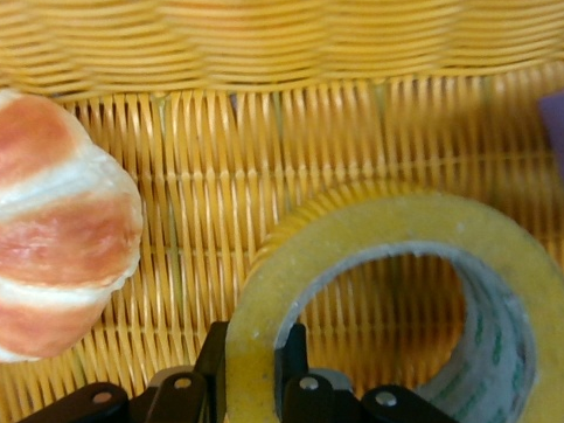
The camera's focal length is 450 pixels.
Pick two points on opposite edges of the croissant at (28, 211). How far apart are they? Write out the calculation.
True span ~ 9.4 cm
Edge pixels: (13, 91), (48, 356)
Span in pixels = sqrt((48 - 13)**2 + (356 - 91)**2) = 267 px
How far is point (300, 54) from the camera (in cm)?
16.3
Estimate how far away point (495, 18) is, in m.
0.15
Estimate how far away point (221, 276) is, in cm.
19.5
